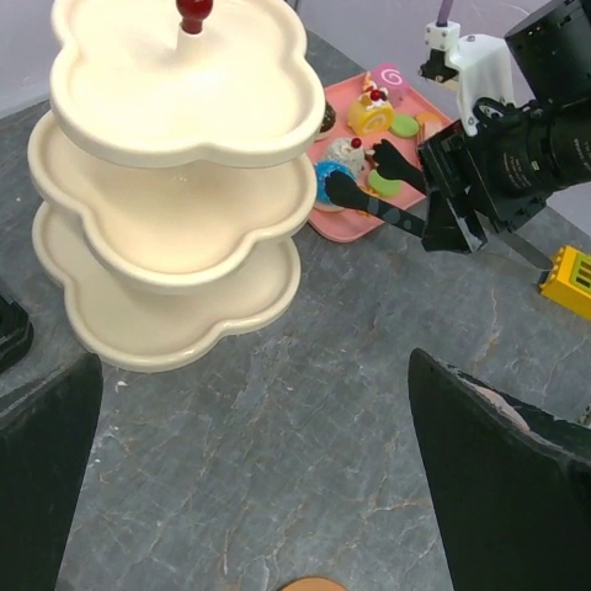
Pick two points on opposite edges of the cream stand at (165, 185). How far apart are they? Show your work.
Physical size ~ 23.2 cm
Edge pixels: (36, 185), (315, 185)
Size in the image = 315 - 36 = 279 px
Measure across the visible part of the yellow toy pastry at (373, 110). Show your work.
Physical size ~ 5.8 cm
Edge pixels: (355, 100), (392, 120)
Size in the image = sqrt((392 - 355)**2 + (120 - 100)**2) = 42 px
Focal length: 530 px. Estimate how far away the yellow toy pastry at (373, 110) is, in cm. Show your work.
Distance = focal length * physical size / size in the image = 530 * 5.8 / 42 = 73.2 cm
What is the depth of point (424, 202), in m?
0.679
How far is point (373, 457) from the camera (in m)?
0.493
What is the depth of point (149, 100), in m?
0.347
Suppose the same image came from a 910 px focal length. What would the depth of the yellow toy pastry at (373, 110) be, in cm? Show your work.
Distance = focal length * physical size / size in the image = 910 * 5.8 / 42 = 125.7 cm
